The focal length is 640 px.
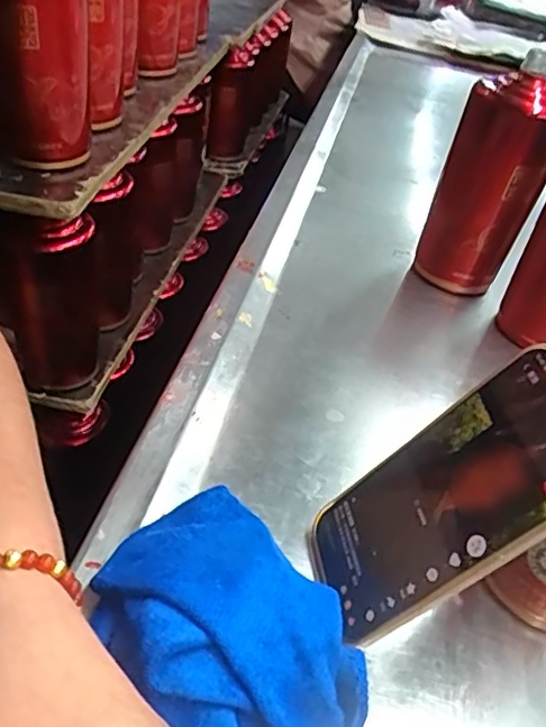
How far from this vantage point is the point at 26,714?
16.2 centimetres

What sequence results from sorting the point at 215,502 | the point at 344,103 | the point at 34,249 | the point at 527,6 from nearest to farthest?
1. the point at 215,502
2. the point at 34,249
3. the point at 344,103
4. the point at 527,6

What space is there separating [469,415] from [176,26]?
1.953 feet

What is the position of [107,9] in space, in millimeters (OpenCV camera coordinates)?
(-139, -296, 534)

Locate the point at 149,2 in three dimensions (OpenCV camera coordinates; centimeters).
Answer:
(-12.6, -37.0, 65.6)

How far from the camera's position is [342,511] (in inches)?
13.50

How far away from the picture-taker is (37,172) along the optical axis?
521 mm

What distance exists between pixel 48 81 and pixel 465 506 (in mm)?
421

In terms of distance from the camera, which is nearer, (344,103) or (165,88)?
(165,88)

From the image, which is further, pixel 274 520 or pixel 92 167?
pixel 92 167

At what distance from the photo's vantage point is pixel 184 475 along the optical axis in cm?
37.3

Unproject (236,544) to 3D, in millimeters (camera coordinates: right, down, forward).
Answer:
(-18, 88, 310)

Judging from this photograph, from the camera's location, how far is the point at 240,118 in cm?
112.1

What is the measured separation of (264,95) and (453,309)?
814 mm

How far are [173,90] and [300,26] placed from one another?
72.7cm

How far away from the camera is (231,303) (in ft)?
1.656

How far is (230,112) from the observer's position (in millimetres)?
1040

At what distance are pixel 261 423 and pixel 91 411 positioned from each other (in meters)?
0.284

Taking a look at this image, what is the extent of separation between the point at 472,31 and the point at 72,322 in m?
1.053

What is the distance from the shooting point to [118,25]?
0.568m

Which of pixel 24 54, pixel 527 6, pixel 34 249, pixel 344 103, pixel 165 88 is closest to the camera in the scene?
pixel 24 54

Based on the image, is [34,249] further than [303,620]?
Yes

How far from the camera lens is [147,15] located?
2.177 ft
